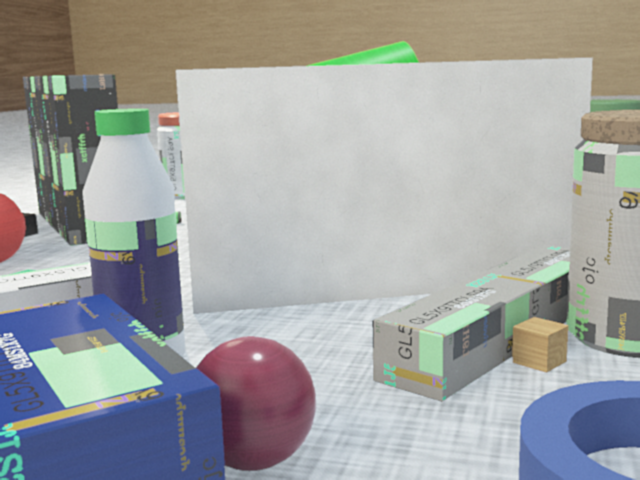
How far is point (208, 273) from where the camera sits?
0.54m

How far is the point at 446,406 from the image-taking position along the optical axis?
382mm

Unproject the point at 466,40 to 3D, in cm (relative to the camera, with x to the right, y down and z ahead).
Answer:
(71.7, -97.7, 370.7)

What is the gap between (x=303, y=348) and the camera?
1.534 ft

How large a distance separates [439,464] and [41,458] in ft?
0.55

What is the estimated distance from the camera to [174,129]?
1.00 m

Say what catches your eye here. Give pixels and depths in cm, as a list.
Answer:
- ball (260, 400): 30.1 cm

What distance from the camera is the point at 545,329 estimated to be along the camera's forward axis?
1.392 ft

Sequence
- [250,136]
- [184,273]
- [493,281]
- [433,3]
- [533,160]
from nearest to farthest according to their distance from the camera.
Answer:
[493,281] < [250,136] < [533,160] < [184,273] < [433,3]

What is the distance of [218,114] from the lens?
0.51m

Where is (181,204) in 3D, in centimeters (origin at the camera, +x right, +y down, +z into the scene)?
(-18.1, -4.6, 99.1)

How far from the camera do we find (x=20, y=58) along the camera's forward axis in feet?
12.86

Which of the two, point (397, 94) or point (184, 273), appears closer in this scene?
point (397, 94)

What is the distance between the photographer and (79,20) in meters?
4.29

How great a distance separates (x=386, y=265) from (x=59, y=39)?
4.12m

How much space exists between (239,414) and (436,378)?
0.13m

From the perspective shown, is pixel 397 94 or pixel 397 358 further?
pixel 397 94

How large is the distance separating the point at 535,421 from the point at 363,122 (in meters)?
0.28
